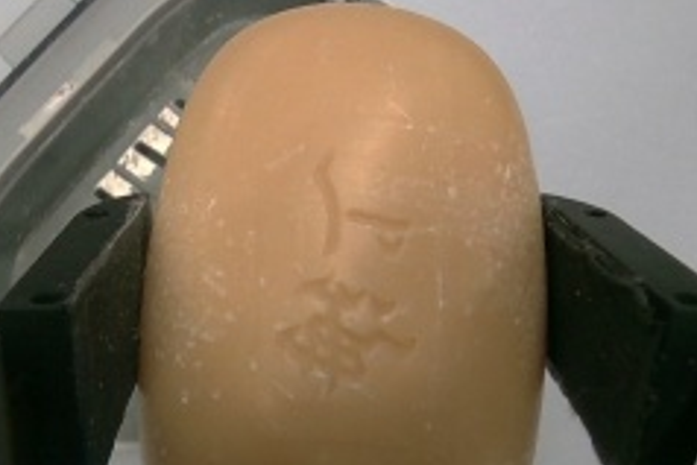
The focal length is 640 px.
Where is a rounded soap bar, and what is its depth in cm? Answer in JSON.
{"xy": [344, 364], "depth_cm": 7.5}
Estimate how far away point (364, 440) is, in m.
0.074
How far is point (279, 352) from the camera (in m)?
0.075
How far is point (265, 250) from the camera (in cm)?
7.8
